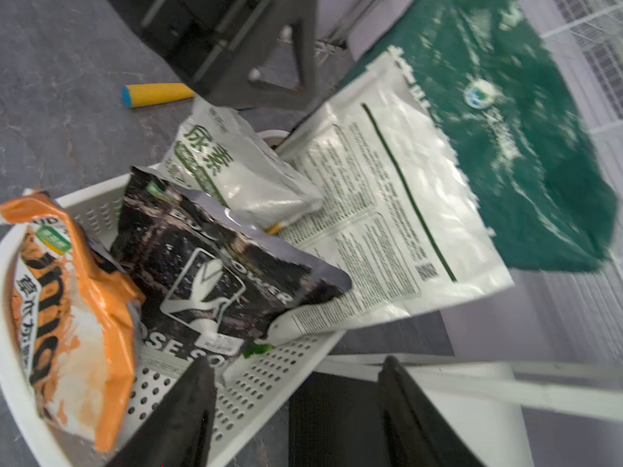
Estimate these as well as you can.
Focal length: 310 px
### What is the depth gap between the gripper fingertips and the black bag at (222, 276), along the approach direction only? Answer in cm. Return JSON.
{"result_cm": 13.9}

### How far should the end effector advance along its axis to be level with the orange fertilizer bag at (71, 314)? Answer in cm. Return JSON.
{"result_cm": 7.2}

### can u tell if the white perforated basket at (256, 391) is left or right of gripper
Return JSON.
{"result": "left"}

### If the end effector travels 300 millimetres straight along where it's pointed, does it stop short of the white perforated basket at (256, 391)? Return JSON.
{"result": false}

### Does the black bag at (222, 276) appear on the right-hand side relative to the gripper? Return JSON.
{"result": false}

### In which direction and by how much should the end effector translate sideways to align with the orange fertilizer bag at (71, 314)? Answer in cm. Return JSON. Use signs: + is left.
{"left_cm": 13.4}

